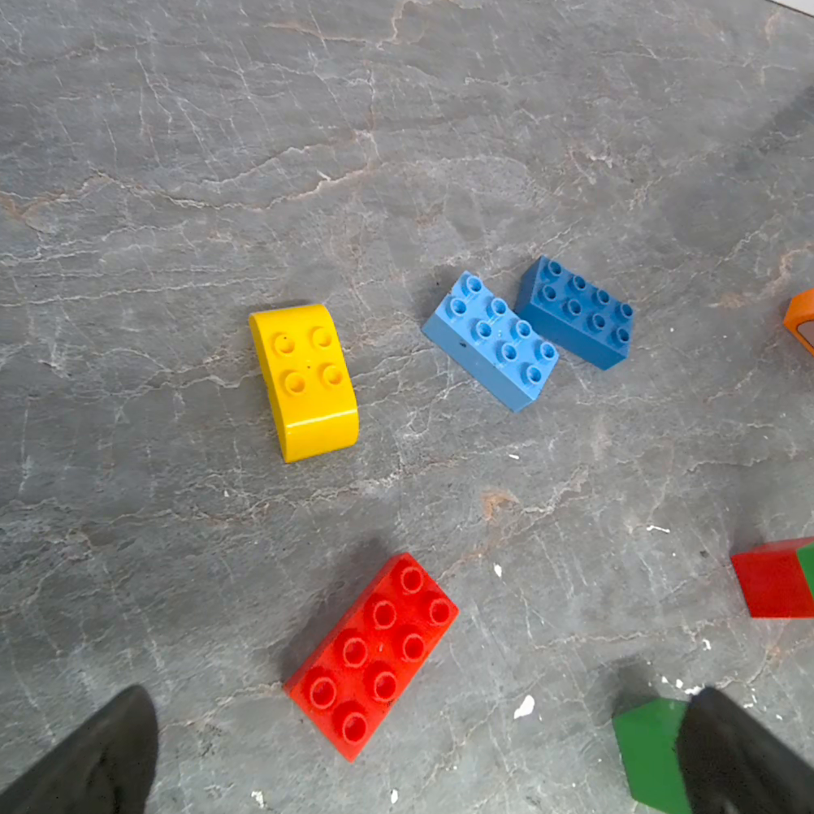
Question: Can you see if the small green brick at (648,756) is left of the fingertips? (yes/no)
Answer: No

Question: how far ahead of the gripper tips is the small green brick at (648,756) along its axis
[cm]
Answer: Approximately 7.8 centimeters.

Question: In the direction the fingers point, how far is the loose red oblong brick at (373,653) ahead of the jaws? [cm]
Answer: Looks like 7.7 centimeters.

Question: left or right of the gripper, the loose red oblong brick at (373,653)?
Answer: The answer is left.

